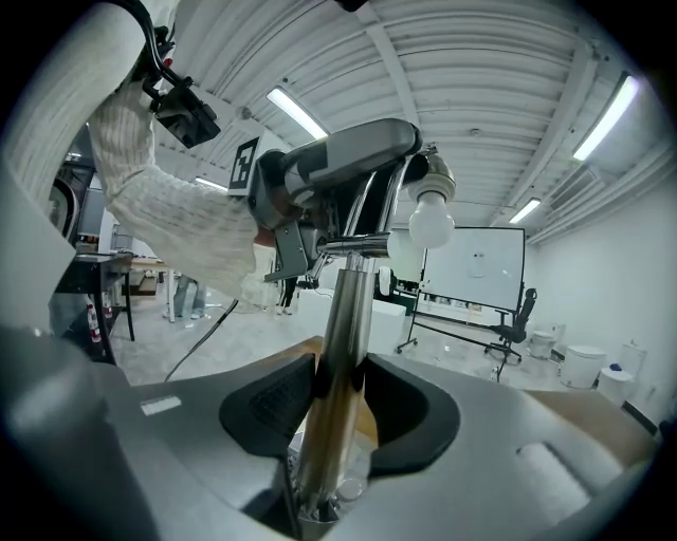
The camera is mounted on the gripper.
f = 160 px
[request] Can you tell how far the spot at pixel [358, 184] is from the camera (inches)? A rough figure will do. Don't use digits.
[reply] Four inches
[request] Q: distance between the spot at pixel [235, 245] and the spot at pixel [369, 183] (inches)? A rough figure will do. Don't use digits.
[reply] Five inches
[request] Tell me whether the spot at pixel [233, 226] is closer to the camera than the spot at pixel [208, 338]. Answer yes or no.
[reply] Yes
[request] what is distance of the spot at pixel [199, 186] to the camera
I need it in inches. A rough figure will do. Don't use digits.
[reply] Four inches
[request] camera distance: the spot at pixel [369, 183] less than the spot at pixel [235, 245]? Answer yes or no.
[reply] Yes
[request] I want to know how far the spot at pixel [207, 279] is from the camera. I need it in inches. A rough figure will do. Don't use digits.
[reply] Five inches
